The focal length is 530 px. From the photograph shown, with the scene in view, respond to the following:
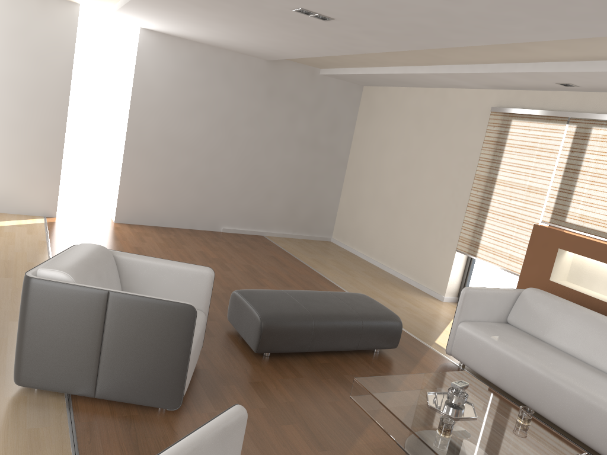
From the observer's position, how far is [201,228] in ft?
24.7

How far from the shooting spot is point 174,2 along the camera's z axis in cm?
456

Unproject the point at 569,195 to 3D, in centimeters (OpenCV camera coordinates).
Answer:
(251, -30, 496)

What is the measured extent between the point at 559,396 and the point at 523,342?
2.17ft

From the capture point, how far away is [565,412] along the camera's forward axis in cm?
345

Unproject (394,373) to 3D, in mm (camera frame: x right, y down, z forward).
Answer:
(691, 1109, 3991)

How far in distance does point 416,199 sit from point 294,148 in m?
2.08

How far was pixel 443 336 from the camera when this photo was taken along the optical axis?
505cm

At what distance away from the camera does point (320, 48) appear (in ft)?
17.8

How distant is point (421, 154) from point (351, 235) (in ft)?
6.03

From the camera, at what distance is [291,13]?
13.4 ft

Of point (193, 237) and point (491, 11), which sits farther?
point (193, 237)

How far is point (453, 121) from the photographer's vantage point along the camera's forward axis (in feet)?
21.0

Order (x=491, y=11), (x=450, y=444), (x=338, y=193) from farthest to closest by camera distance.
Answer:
(x=338, y=193) > (x=491, y=11) > (x=450, y=444)

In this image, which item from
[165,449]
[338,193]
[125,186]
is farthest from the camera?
[338,193]

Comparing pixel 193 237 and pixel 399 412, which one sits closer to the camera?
pixel 399 412

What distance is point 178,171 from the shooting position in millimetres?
7181

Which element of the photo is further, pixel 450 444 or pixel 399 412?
pixel 399 412

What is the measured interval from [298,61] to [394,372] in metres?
4.97

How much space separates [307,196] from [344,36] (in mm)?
3838

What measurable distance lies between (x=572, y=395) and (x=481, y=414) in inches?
35.1

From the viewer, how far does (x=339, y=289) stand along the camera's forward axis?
594 cm

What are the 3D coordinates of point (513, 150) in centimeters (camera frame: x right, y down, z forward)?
(222, -81, 556)
